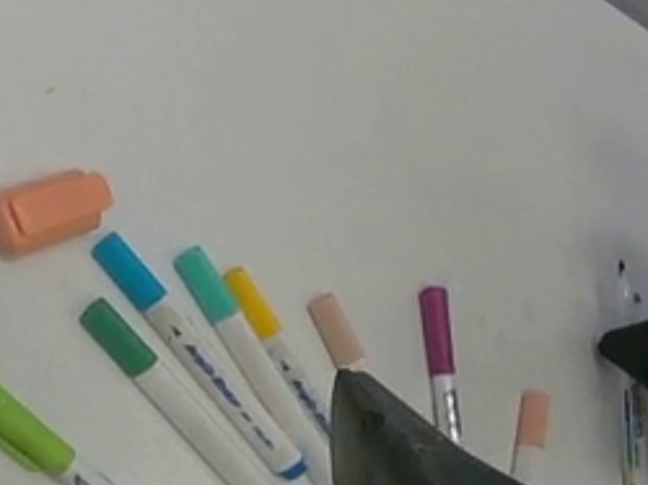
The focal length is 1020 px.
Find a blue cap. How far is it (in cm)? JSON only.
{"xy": [117, 263], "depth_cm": 37.8}
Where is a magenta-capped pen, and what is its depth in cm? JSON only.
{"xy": [436, 302], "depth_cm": 47.5}
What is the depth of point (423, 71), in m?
0.527
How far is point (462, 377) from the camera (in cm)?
48.6
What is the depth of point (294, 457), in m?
0.400
